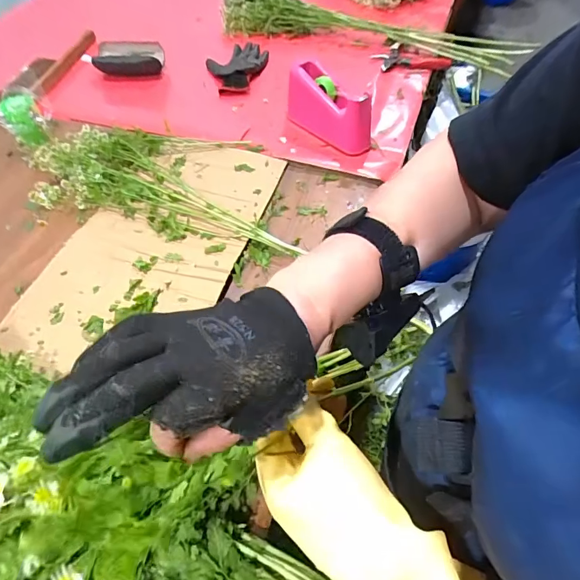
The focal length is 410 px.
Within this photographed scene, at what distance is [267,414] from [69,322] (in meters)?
0.51

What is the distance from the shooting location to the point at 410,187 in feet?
1.02

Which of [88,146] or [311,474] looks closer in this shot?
[311,474]

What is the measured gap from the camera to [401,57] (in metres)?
1.06

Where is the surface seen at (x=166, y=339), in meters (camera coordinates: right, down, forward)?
(-0.070, 0.028, 0.233)

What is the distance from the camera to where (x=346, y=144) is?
88.2cm

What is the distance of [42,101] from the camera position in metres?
0.86

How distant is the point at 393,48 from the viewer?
107.2 cm

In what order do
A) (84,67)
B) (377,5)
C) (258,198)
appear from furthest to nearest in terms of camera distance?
(377,5), (84,67), (258,198)

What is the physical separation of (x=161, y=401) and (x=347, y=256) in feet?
0.51

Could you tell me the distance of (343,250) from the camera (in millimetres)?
296

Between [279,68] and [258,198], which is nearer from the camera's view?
[258,198]

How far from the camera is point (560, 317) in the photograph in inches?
6.83

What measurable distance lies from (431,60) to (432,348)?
0.97 meters

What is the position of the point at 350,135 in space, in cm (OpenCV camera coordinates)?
(12.5, -32.0, 85.9)

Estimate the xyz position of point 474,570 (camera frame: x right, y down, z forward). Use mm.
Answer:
(123, 187, 276)

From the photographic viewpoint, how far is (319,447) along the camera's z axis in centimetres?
28.9

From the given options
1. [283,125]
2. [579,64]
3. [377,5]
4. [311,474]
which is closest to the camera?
[579,64]

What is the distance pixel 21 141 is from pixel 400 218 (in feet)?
2.85

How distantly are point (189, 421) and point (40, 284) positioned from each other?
1.856ft

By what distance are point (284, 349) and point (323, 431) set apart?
90 mm

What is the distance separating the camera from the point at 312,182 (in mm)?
802

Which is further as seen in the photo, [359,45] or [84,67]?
[359,45]
